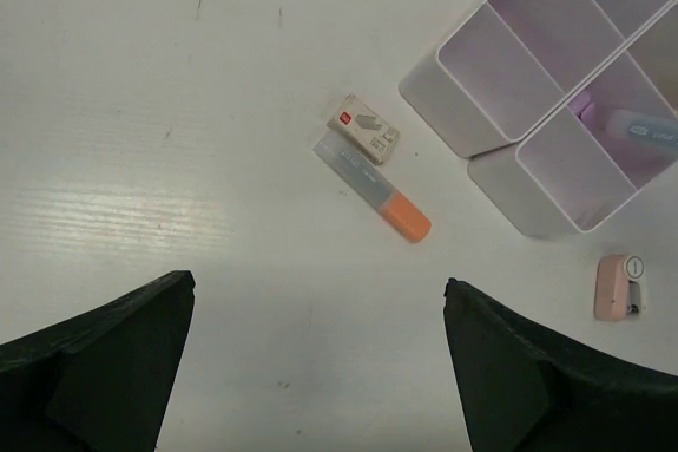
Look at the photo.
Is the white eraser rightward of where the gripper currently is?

yes

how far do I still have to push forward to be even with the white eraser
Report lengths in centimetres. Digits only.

22.6

